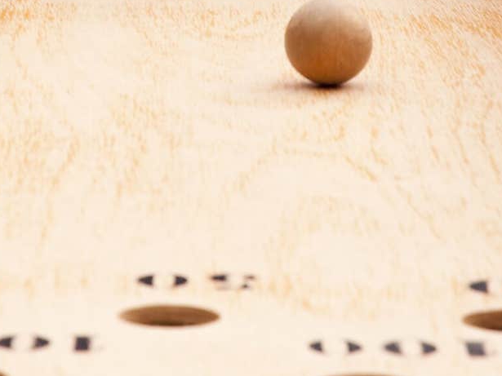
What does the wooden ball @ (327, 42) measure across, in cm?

6.0

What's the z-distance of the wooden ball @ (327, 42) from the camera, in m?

1.449

